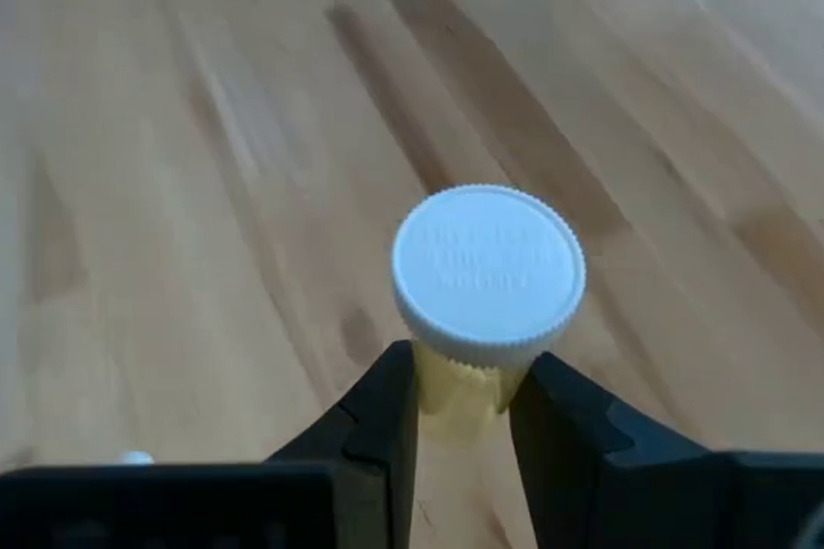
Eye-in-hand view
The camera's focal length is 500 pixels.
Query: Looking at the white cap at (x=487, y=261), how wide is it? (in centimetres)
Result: 2.5
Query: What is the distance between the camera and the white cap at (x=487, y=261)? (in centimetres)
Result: 6.6
